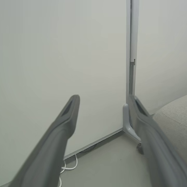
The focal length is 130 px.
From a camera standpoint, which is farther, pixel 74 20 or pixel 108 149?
pixel 108 149

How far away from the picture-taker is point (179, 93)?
103.2 cm

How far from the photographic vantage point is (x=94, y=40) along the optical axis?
552mm

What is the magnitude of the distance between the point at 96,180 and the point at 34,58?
0.59m

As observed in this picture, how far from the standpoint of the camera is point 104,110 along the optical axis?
2.295 feet

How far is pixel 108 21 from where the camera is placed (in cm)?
55.4

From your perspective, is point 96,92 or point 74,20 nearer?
point 74,20

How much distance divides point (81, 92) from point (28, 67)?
0.23 m

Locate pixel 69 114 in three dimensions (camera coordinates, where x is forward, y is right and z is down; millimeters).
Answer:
(86, -16, 14)

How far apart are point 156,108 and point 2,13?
0.99m

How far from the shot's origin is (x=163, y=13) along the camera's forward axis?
0.68 m

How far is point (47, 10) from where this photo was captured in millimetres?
446

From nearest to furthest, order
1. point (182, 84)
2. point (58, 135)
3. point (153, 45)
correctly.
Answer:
point (58, 135)
point (153, 45)
point (182, 84)

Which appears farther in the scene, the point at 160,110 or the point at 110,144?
the point at 110,144

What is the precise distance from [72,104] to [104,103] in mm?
594

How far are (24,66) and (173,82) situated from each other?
3.247ft

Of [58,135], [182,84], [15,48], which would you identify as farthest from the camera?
[182,84]

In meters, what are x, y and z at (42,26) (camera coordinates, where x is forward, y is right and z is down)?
(0.455, -0.178, -0.236)

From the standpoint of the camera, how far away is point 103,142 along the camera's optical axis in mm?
822

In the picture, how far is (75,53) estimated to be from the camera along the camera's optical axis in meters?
0.54

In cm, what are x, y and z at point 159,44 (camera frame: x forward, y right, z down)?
(74.1, 41.6, -30.8)

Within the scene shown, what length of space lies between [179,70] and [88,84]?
0.78 meters

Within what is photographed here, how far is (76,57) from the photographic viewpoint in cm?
54.2
